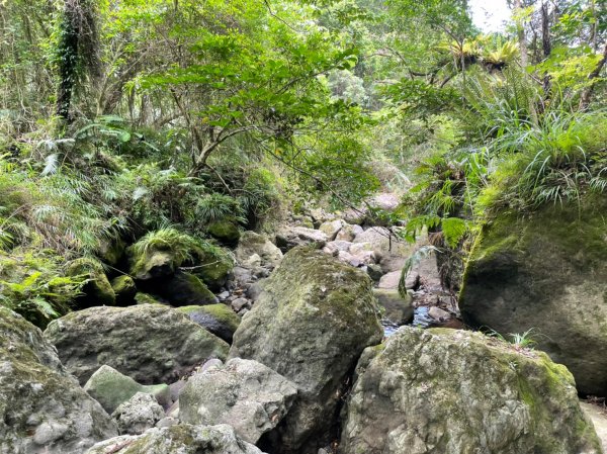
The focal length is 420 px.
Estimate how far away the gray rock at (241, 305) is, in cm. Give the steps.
Edges: (231, 307), (248, 300)
Real size: about 28.9 cm
Apparent size = sqrt((248 - 231)^2 + (307 - 300)^2) = 18 px
Depth = focal length * real size / apparent size = 420 * 28.9 / 18 = 674.3 cm
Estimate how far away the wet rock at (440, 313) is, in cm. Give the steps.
Edges: (428, 310), (449, 319)
Real size: about 33.4 cm
Apparent size = sqrt((449 - 428)^2 + (319 - 310)^2) = 23 px
Depth = focal length * real size / apparent size = 420 * 33.4 / 23 = 609.9 cm
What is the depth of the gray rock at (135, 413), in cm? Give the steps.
Edges: (120, 433), (161, 405)
Real size: about 31.7 cm
Apparent size = sqrt((161 - 120)^2 + (433 - 405)^2) = 50 px
Depth = focal length * real size / apparent size = 420 * 31.7 / 50 = 266.3 cm
